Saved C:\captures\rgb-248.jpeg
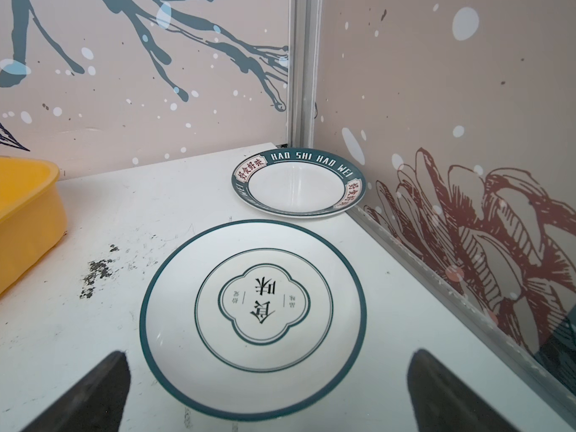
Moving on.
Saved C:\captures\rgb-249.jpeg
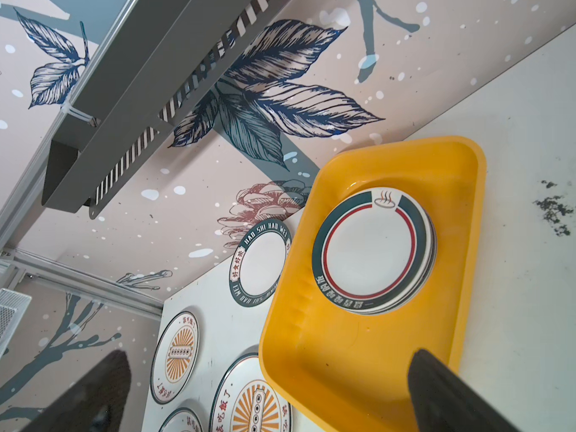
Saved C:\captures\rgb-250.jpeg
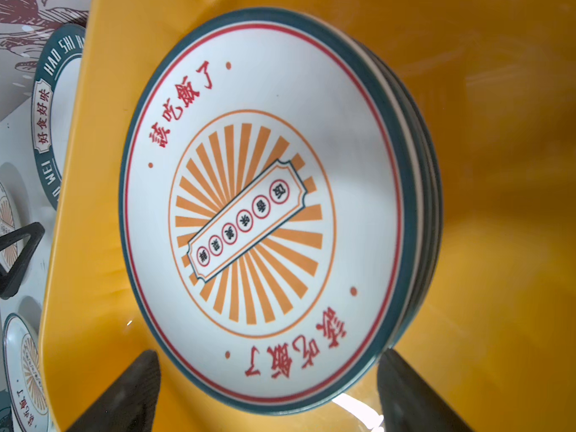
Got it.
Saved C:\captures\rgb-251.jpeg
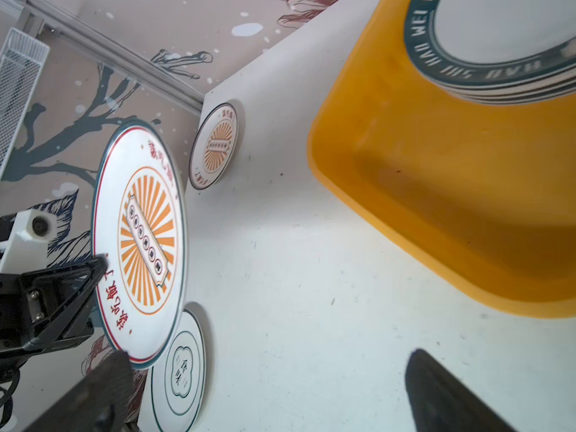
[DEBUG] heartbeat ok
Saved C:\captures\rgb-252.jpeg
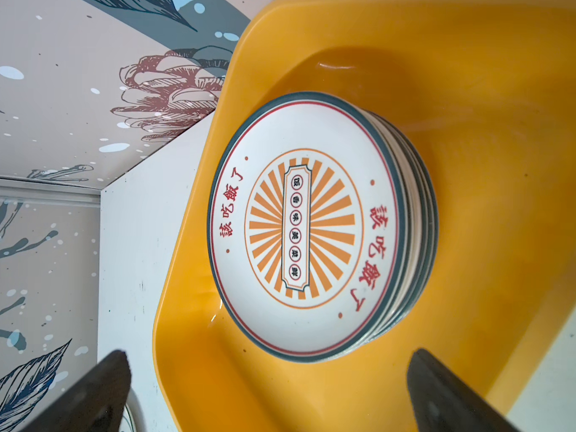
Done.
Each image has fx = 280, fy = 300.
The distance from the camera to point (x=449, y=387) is 81 millimetres.
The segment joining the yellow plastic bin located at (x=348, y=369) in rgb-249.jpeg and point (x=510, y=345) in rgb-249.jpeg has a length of 185 millimetres.
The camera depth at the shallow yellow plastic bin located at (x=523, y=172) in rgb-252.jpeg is 173 millimetres.
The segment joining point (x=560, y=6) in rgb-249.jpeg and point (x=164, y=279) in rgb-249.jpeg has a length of 916 millimetres.
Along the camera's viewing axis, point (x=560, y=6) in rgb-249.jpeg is 408 millimetres out.
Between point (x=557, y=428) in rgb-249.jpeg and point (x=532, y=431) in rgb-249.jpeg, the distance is 19 millimetres.
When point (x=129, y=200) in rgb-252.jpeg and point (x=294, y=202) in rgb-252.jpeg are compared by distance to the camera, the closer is point (x=294, y=202) in rgb-252.jpeg.
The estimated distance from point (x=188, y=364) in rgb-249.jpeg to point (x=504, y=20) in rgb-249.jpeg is 798 millimetres.
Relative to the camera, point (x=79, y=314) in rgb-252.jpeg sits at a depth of 655 millimetres.
